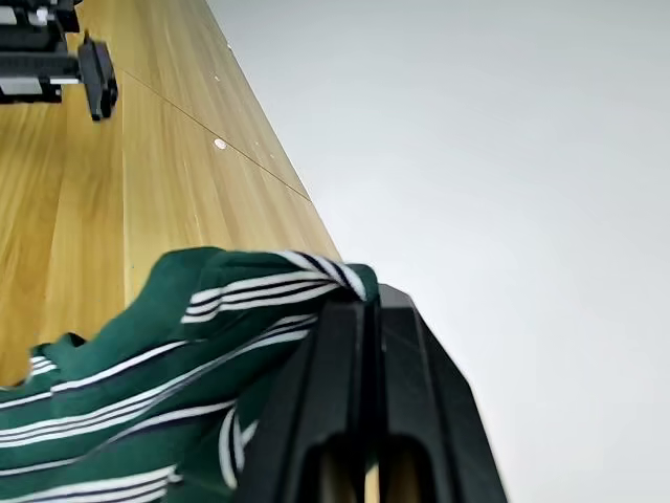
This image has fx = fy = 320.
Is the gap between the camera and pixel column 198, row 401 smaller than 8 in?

yep

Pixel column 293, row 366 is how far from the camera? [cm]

about 6.5 cm

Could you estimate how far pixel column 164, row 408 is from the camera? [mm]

about 107 mm

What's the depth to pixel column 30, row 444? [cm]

about 17.2 cm

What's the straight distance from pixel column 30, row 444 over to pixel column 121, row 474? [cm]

about 11.3 cm

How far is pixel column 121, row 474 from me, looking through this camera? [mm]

about 113 mm

